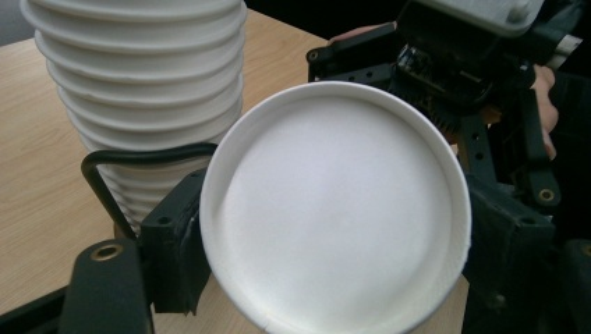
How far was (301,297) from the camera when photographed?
0.233 feet

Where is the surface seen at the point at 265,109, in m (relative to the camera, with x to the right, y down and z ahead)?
(-0.007, -0.014, 0.072)

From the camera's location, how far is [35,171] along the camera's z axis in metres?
0.269

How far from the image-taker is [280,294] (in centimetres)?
7.2

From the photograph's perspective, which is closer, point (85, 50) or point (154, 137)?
point (85, 50)

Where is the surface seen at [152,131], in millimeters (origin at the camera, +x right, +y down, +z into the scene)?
(-64, -16, 134)

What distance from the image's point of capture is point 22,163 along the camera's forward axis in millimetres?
273

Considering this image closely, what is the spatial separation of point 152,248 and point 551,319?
3.45 inches

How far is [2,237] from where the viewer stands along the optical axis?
0.228 metres

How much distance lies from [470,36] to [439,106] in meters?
0.047

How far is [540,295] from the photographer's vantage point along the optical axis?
66 mm

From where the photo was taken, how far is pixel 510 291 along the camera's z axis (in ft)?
0.222

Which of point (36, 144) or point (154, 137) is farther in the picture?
point (36, 144)

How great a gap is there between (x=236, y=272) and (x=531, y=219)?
0.068 meters

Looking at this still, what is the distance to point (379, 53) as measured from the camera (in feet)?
0.571

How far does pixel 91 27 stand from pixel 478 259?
0.143 m

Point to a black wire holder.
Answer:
[131,173]

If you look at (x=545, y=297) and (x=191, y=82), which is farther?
(x=191, y=82)
